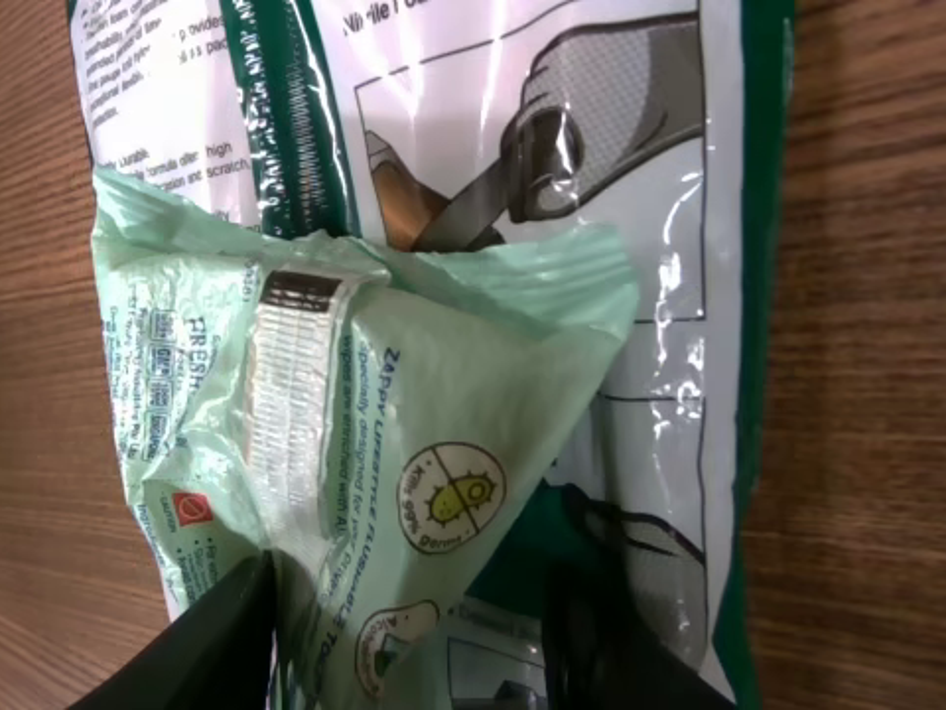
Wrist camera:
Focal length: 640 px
### how far left or right do the fingers have to go to be in line with the pale green tissue pack
Give it in mm.
6 mm to the left.

### What distance is the pale green tissue pack from the camera at? Give it in mm.
72 mm.

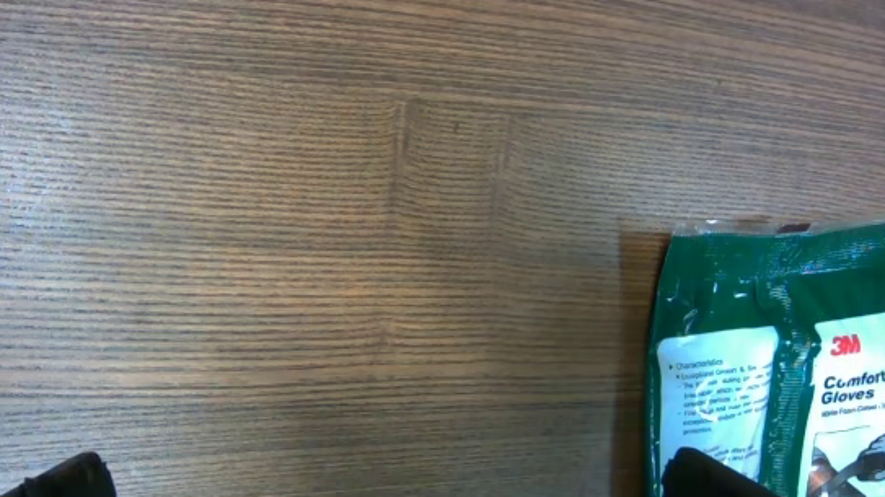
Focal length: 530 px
### how far left or right do the fingers have to go to be in line with the packet
Give it in mm.
157 mm to the right.

### What distance is the packet from the camera at? Give it in mm.
209 mm.

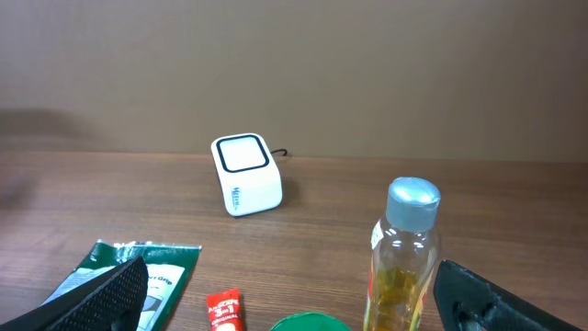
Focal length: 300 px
### how far left or right do the fingers have to go to be in line with the packet at [223, 303]
Give it in mm.
68 mm to the left.

### What distance is the packet at [223, 303] from the camera at? Give it in mm.
294 mm.

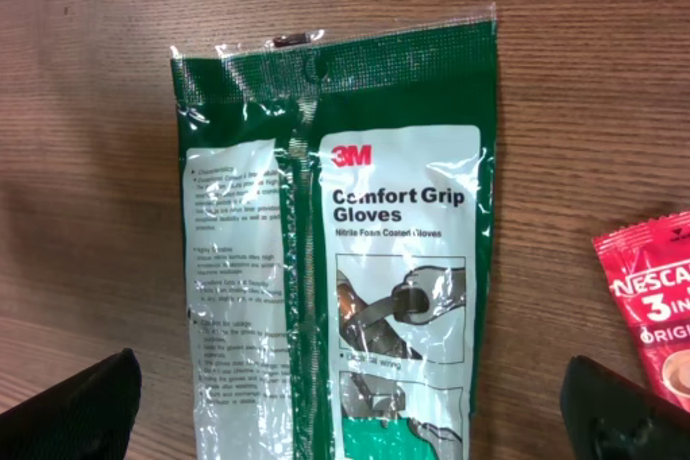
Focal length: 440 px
### how far left or right do the fingers have to go to be in line with the packet at [656, 255]
Give it in mm.
100 mm to the right.

### What distance is the packet at [656, 255] from the camera at? Give it in mm.
142 mm.

